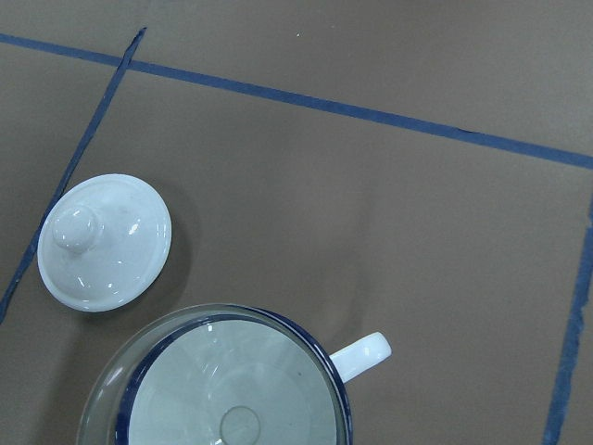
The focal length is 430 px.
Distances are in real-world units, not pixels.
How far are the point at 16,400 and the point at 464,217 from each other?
1.129ft

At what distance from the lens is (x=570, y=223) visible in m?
0.285

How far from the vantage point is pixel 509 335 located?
0.271m

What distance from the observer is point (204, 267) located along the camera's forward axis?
0.314m

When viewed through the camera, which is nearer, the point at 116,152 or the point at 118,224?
the point at 118,224

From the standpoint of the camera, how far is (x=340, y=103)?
13.28 inches

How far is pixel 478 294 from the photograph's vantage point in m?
0.281

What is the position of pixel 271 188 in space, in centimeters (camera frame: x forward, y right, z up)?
(32.6, -1.9, 2.7)

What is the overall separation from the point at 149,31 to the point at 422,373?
36.0 cm

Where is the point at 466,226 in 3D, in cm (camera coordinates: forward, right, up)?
(29.5, 11.7, -0.2)

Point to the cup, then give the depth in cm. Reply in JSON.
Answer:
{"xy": [363, 350], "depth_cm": 21.9}

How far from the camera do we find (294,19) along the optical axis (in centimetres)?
36.7

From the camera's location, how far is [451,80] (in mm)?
329

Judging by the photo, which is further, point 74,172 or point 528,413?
point 74,172

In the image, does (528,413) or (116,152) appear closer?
(528,413)

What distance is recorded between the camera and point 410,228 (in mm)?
301

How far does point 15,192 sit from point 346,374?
1.039ft

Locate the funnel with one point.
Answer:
[222, 380]

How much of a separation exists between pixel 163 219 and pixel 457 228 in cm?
21.2
